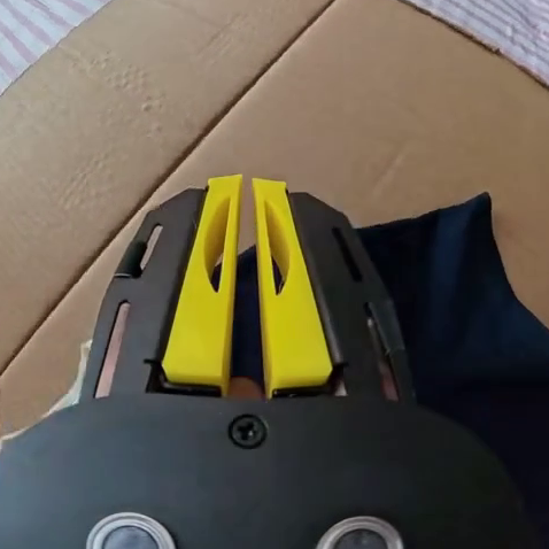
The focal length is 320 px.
[request] Find out if pixel (x=116, y=102) is farther than 30 inches from the camera
[reply] no
[request] Pixel (x=517, y=131) is how far from the camera?
[reply] 12.3 inches
[request] Need depth of pixel (x=12, y=126) from the camera.
[reply] 11.3 inches
